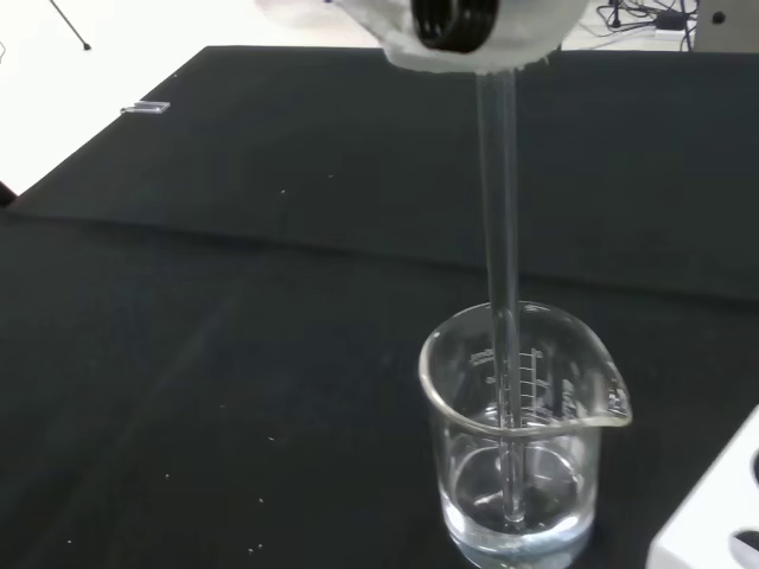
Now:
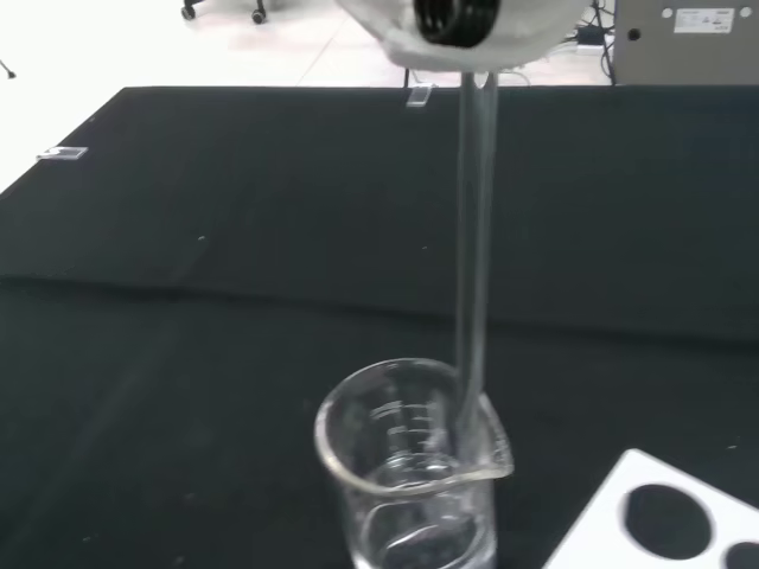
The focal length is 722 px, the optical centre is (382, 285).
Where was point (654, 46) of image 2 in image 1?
[739, 28]
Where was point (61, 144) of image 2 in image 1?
[144, 98]
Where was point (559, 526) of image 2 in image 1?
[661, 493]
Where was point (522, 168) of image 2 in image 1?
[617, 132]
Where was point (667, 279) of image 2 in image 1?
out of view
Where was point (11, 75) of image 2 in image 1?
[86, 46]
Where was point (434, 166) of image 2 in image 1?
[522, 128]
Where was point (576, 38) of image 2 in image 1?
[655, 23]
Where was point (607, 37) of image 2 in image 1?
[689, 22]
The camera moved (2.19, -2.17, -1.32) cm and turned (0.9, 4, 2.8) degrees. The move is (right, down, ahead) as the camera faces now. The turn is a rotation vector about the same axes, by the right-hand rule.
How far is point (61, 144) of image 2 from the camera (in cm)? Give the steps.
Same point in image 1: (144, 98)
Lens distortion: small
Corrected for the turn = (144, 98) rotated by (-0.9, -4, -2.8) degrees = (79, 119)
Disparity in y = 119 - 144 = -25 px
Pixels from centre = 119 - 285 = -166 px
Depth = (focal length * move down - pixels from centre * move ahead) / disparity = (722 * (-2.17) - (-166) * (-1.32)) / (-25) = (-1566.74 - 219.12) / (-25) = -1785.86 / (-25) = 71.4 cm
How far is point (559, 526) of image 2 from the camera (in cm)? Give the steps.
Same point in image 1: (661, 493)
Lens distortion: small
Corrected for the turn = (661, 493) rotated by (-0.9, -4, -2.8) degrees = (615, 488)
Disparity in x = 615 - 559 = 56 px
Pixels from centre = 615 - 382 = 233 px
Depth = (focal length * move right - pixels from centre * move ahead) / disparity = (722 * 2.19 - 233 * (-1.32)) / 56 = (1581.18 - (-307.56)) / 56 = 1888.74 / 56 = 33.7 cm
